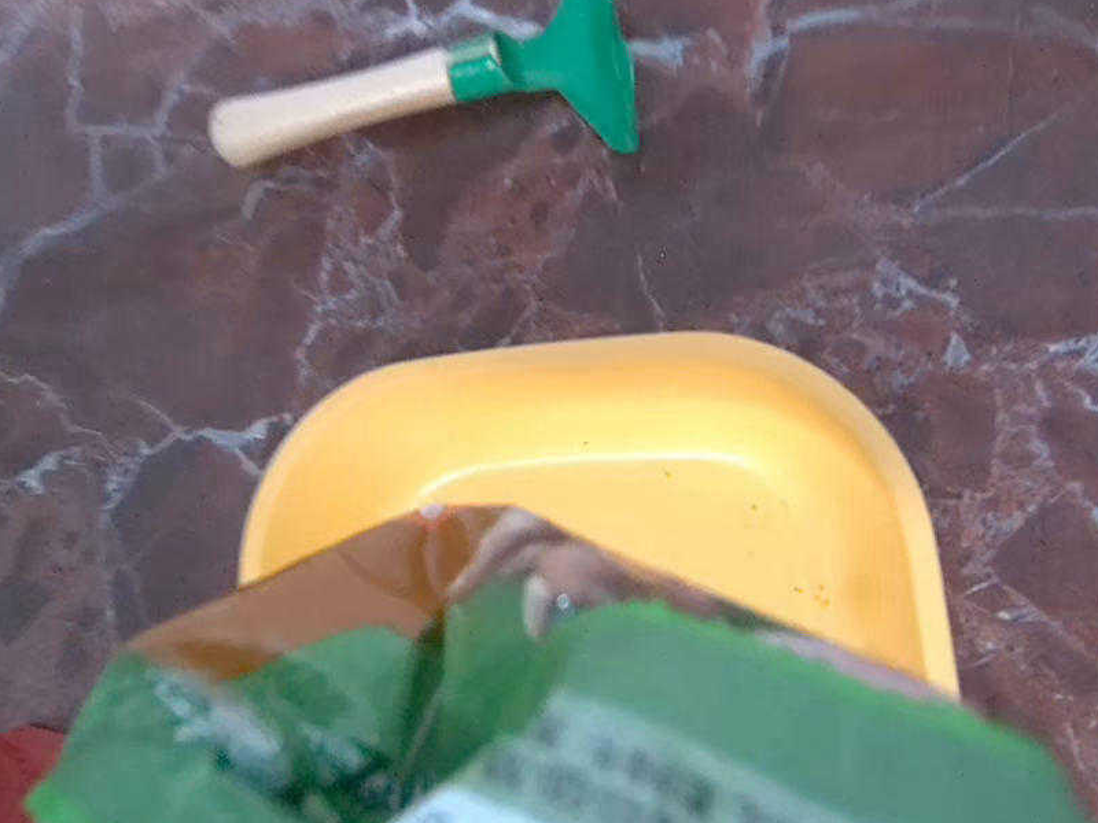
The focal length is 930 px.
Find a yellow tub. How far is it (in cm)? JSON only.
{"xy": [692, 449], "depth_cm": 26.6}
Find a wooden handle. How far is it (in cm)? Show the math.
Pixel: (261, 122)
Edges: (210, 139), (448, 78)
Apparent size = √((448 − 210)² + (139 − 78)²) = 246 px
True size ≈ 8.8 cm
Depth = focal length × true size ÷ apparent size = 930 × 8.8 ÷ 246 = 33.3 cm
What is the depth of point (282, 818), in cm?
6.8
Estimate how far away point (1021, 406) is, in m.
0.251
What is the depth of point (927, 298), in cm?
26.5
